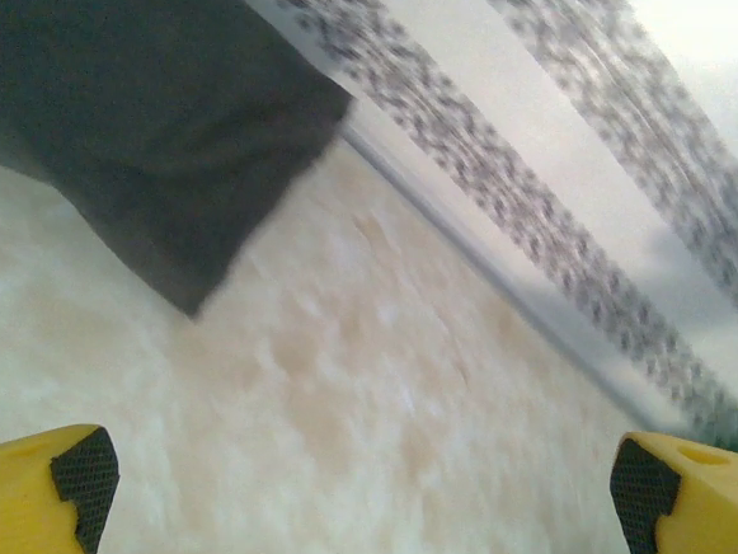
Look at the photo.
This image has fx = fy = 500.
Tell me if pixel <662, 469> is beyond 4 cm from the camera.
yes
Camera-to-pixel <639, 181> range, in centimetres?
44.0 cm
Pixel <391, 259> or pixel <193, 487>, which one's closer?
pixel <193, 487>
